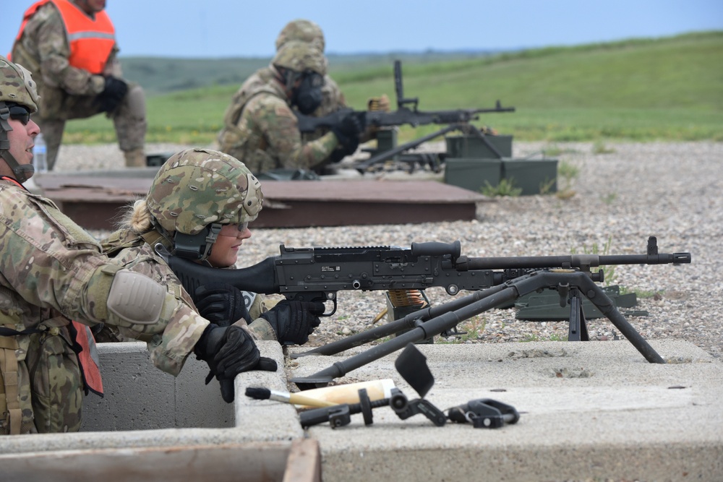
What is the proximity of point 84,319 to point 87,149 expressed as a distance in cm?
3252

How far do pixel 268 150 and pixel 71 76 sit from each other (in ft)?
9.43

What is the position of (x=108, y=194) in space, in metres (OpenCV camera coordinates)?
(-2.30, -0.42, 17.70)

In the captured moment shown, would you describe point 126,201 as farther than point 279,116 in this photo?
No

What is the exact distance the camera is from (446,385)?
752cm

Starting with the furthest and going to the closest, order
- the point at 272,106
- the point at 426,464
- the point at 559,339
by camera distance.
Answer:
1. the point at 272,106
2. the point at 559,339
3. the point at 426,464

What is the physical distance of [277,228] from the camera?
1778 cm

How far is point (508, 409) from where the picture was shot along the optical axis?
6309 millimetres

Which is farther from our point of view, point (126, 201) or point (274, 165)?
point (274, 165)

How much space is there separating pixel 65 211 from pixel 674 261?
32.4 ft

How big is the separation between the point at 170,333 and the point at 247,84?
14911 millimetres

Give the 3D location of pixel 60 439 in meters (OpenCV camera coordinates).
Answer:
(-0.92, 0.60, 5.91)

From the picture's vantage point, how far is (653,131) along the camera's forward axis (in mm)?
40219

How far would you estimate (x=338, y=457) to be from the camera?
5914 mm

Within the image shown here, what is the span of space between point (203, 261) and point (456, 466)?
2586 mm

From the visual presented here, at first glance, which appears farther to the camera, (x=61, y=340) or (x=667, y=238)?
(x=667, y=238)

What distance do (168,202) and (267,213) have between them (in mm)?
9907

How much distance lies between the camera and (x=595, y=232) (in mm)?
16625

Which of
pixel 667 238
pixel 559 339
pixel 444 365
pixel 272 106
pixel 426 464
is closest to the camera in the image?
pixel 426 464

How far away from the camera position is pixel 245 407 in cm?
646

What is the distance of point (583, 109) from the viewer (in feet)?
187

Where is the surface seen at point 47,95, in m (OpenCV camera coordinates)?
(-3.79, -1.75, 23.44)

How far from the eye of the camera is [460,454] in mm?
5918
